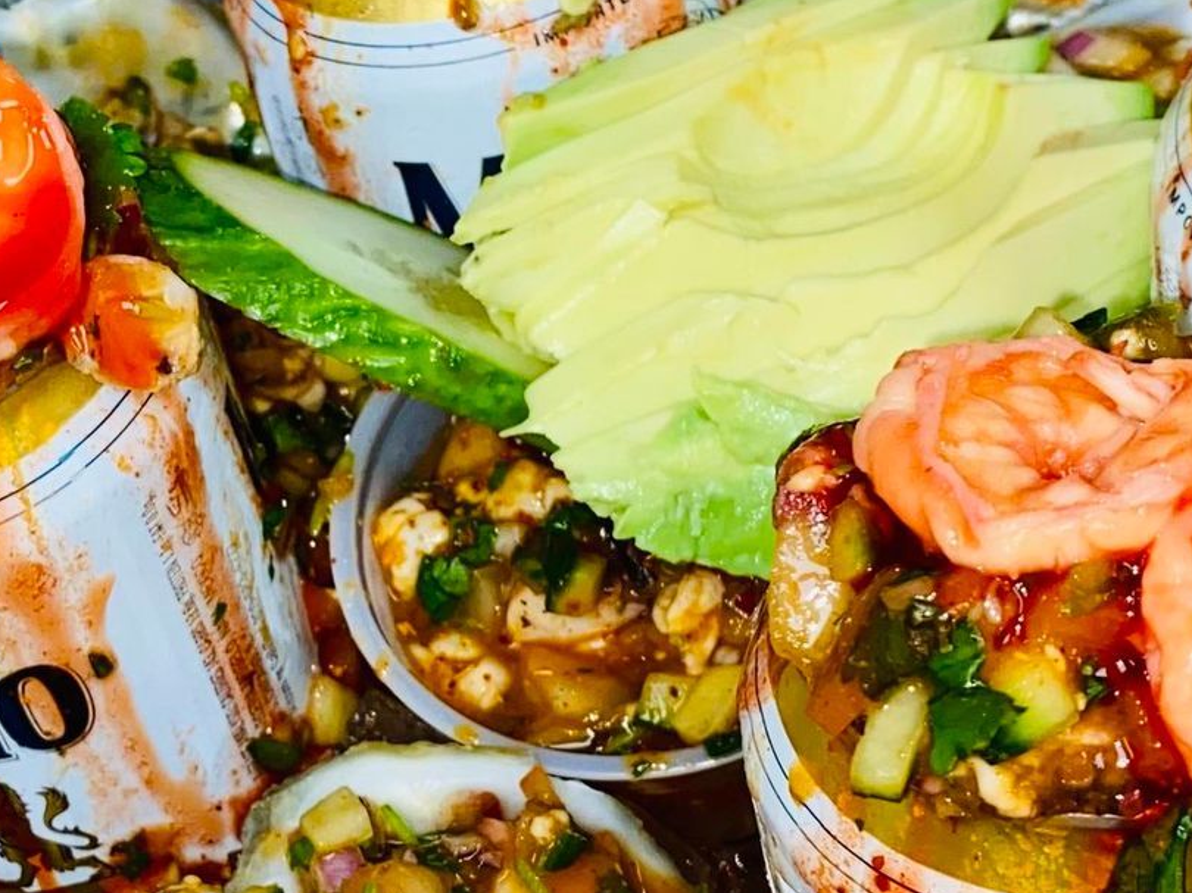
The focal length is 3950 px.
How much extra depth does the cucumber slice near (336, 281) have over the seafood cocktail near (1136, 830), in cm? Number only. 11.2
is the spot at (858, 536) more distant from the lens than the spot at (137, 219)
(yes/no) No
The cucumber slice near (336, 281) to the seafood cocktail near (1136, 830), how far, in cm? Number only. 14.0
